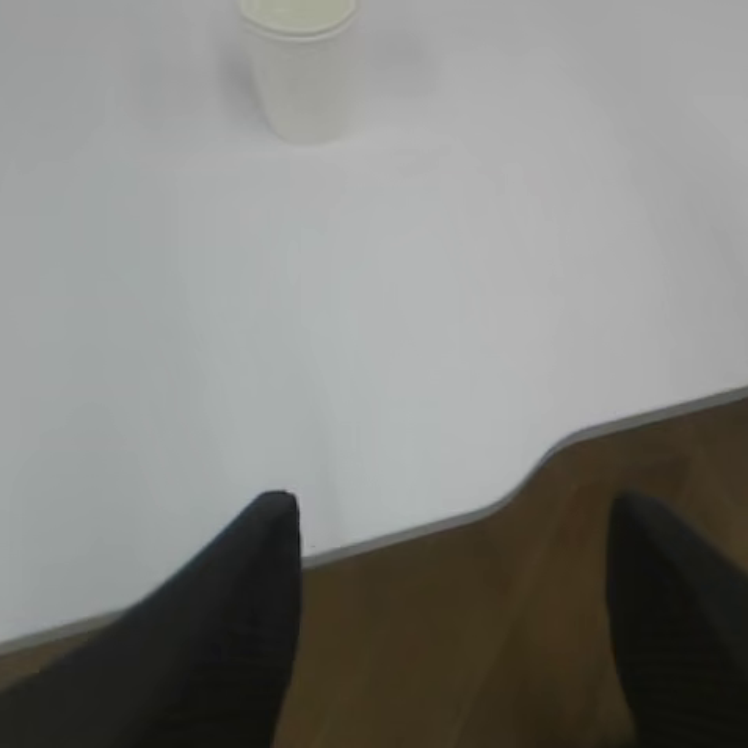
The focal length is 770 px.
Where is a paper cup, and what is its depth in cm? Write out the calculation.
Position in the image: (300, 35)
Opposite edges: (253, 69), (348, 69)
Size in the image = 348 - 253 = 95 px
Physical size ≈ 5.2 cm
Distance = focal length · physical size / size in the image = 770 · 5.2 / 95 = 42.1 cm
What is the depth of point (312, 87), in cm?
43.0
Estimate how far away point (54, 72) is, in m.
0.485
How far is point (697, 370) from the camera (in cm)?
41.0
